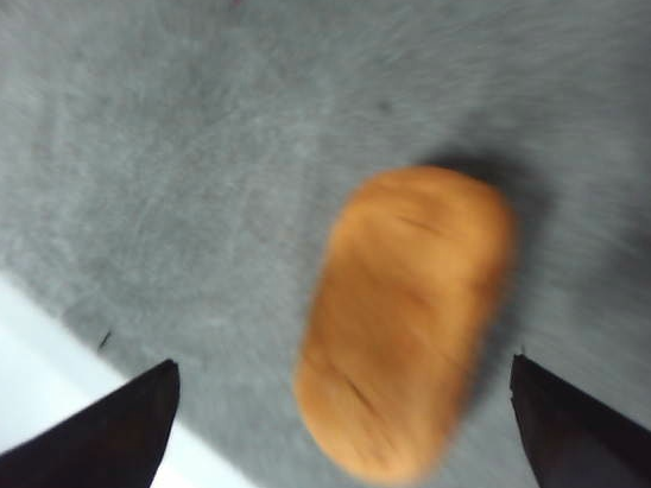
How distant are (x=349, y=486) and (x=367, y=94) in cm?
13.5

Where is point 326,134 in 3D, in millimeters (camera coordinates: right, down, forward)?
(0, -37, 181)

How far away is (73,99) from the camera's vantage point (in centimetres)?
21.0

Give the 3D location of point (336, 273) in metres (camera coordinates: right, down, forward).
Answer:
(0.003, 0.008, 0.139)

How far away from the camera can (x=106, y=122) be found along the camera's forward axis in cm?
20.6

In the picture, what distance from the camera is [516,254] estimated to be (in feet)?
0.543

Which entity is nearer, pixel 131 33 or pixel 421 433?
pixel 421 433

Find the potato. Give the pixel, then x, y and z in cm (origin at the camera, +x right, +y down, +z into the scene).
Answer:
(406, 319), at (2.0, 1.9, 12.9)

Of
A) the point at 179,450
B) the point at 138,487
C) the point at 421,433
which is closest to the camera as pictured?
the point at 138,487

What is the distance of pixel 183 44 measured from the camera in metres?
0.195

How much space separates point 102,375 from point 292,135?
4.77 inches

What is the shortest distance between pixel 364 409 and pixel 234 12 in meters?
0.140

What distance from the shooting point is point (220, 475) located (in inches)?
7.97

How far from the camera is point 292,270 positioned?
188 mm

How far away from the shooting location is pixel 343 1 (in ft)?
0.580

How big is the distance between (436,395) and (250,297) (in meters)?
0.086

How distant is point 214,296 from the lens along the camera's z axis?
7.77 inches

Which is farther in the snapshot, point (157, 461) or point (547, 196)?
point (547, 196)
